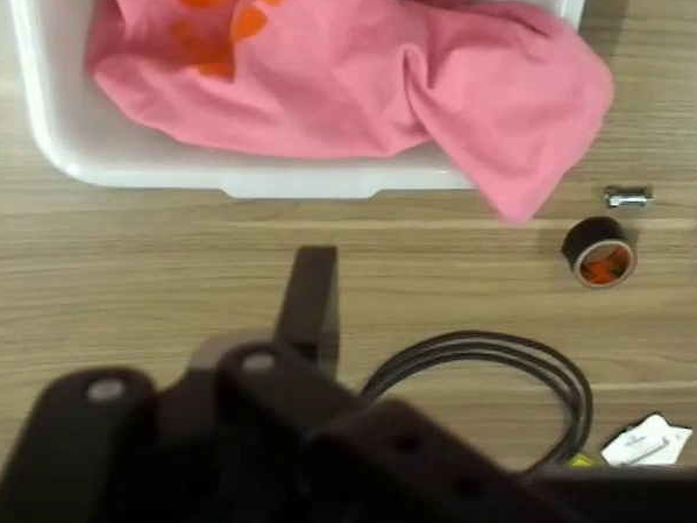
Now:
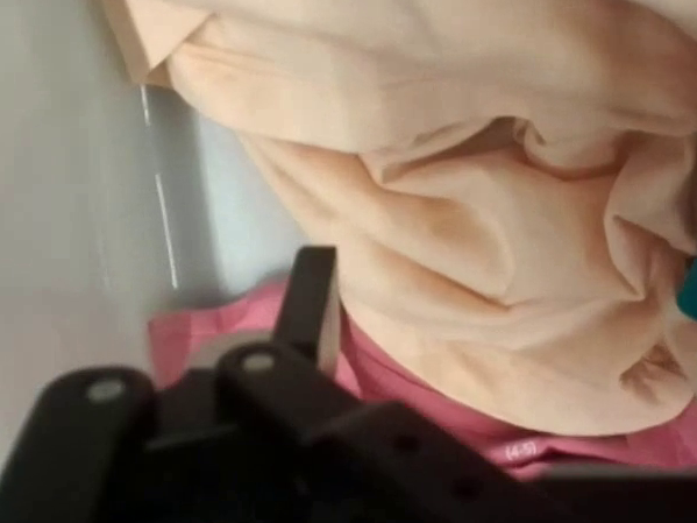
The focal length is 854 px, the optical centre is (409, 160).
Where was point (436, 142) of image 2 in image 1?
out of view
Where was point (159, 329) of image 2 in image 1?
out of view
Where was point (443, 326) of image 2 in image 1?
out of view
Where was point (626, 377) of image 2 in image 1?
out of view
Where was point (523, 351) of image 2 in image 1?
out of view
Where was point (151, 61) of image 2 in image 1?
out of view
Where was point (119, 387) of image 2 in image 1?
on the gripper
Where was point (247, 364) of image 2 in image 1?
on the gripper
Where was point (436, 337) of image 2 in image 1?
out of view
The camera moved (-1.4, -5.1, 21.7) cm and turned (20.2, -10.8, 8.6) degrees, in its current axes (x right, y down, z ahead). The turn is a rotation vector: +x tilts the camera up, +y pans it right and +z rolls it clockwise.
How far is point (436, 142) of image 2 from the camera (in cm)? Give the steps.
In image 1: out of view, so can't triangulate
Depth by eye ≈ 22.5 cm
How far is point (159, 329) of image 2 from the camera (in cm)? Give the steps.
In image 1: out of view, so can't triangulate
Depth by eye ≈ 25.4 cm
